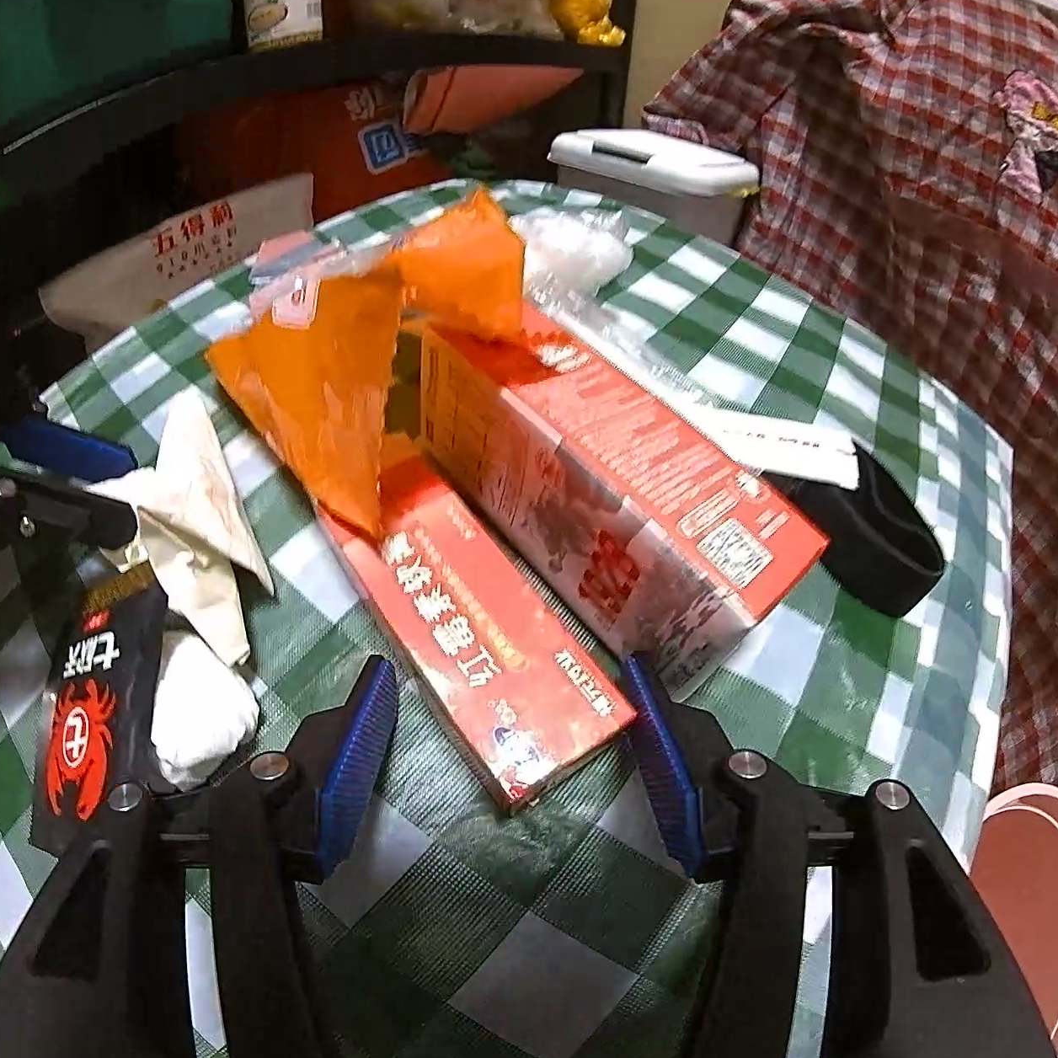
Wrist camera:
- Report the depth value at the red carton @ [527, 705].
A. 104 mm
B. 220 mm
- A. 104 mm
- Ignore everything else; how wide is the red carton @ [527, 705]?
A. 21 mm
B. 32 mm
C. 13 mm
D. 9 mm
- B. 32 mm
